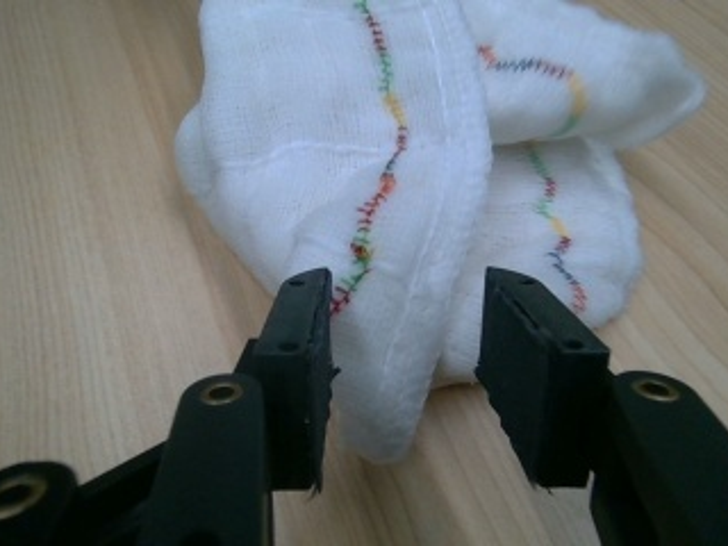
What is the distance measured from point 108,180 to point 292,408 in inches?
5.36

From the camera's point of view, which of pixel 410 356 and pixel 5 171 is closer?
pixel 410 356

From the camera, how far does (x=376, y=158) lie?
0.417 ft

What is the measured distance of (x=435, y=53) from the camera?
132 millimetres

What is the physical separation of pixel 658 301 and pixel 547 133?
0.208ft

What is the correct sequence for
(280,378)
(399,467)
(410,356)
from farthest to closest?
(399,467) > (410,356) > (280,378)

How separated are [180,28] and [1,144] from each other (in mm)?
86

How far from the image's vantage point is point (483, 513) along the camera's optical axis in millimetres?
123

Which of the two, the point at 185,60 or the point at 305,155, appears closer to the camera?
the point at 305,155

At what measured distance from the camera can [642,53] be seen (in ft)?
0.484

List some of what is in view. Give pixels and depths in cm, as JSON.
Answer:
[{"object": "cloth", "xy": [319, 117], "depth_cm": 13.4}]

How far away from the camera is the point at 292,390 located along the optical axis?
2.82 inches

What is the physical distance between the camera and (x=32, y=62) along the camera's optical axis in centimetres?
20.0

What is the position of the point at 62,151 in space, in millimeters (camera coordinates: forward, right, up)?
(177, -108, 44)

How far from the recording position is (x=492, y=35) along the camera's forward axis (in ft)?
0.512

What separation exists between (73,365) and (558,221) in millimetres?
151

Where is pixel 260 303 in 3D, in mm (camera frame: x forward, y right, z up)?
(150, -31, -9)

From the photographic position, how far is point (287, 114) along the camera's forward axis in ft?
0.449
